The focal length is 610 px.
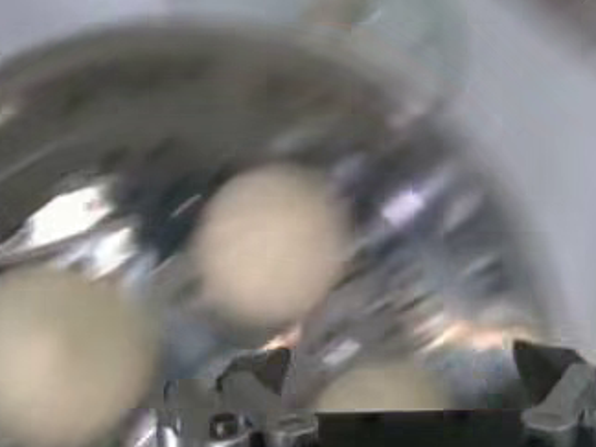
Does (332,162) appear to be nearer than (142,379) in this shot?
No

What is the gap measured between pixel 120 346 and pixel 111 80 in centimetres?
11.3

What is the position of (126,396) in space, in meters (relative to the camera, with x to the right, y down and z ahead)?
(-0.067, 0.069, 0.252)

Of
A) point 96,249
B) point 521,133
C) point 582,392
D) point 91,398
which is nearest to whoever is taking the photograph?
point 582,392

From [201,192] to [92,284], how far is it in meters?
0.072

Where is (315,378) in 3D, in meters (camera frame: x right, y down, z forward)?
(0.009, 0.076, 0.299)

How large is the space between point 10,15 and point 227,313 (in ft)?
1.058

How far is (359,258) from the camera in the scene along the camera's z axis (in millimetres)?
309

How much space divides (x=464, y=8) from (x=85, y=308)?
52.4cm

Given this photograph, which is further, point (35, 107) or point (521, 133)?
point (521, 133)

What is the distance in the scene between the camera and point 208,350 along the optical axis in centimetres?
29.7

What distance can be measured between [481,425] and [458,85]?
48.0 cm

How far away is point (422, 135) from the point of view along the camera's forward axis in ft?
0.993

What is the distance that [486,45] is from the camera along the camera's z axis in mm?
620

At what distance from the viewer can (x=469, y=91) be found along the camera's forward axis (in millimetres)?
597

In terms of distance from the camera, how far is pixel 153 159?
0.306m

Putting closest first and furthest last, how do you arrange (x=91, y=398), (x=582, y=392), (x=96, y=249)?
(x=582, y=392) → (x=91, y=398) → (x=96, y=249)

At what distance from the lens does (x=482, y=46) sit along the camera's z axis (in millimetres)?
618

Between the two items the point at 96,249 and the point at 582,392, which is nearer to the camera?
the point at 582,392

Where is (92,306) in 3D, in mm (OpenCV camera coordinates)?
(-79, 32, 251)

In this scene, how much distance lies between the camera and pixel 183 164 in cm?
30.7

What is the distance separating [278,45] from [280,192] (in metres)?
0.067

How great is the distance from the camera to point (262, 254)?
10.99 inches
